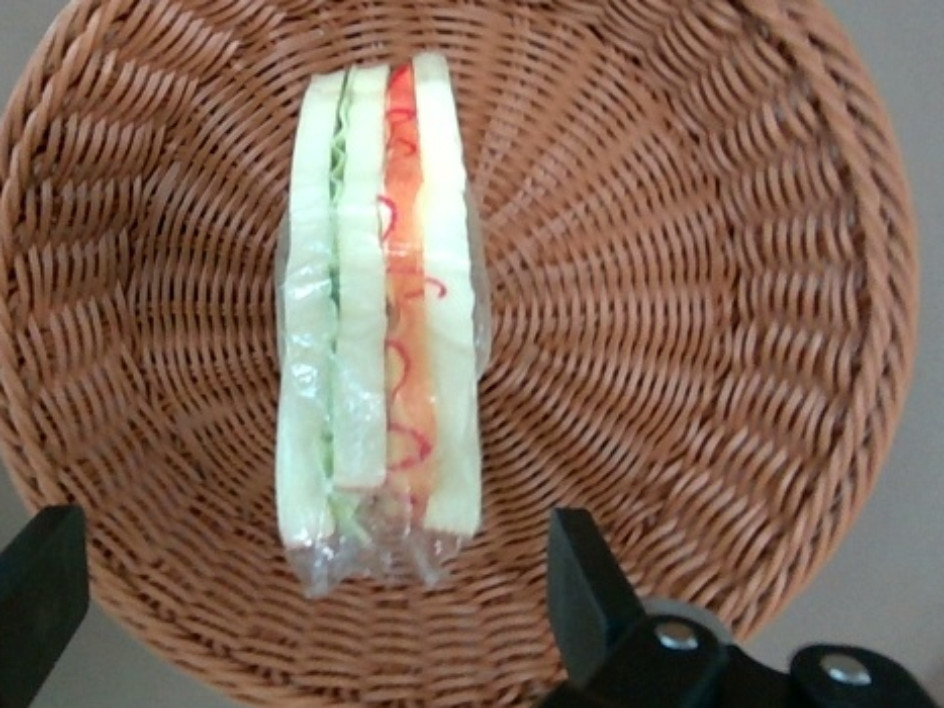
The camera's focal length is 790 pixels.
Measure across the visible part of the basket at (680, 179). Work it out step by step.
Physical size ~ 28.9 cm
Edges: (5, 457), (876, 94)
Apparent size = sqrt((876 - 5)**2 + (457 - 94)**2) = 944 px
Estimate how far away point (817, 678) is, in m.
0.09
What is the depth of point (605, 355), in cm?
28.1
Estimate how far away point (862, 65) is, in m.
0.22
